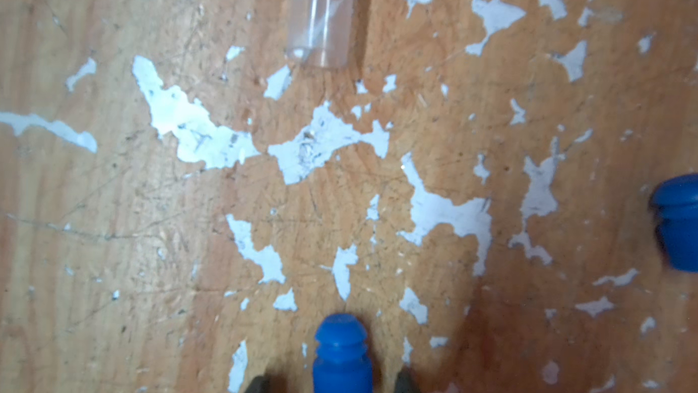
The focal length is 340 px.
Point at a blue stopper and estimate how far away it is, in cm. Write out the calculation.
Pixel: (342, 370)
Edges: (312, 369), (372, 367)
Size in pixels = sqrt((372 - 312)^2 + (369 - 367)^2) = 60 px
Actual size ≈ 1.6 cm
Depth = focal length * actual size / size in pixels = 340 * 1.6 / 60 = 9.1 cm
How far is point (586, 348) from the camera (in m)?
0.099
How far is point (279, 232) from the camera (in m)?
0.095
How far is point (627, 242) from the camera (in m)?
0.096
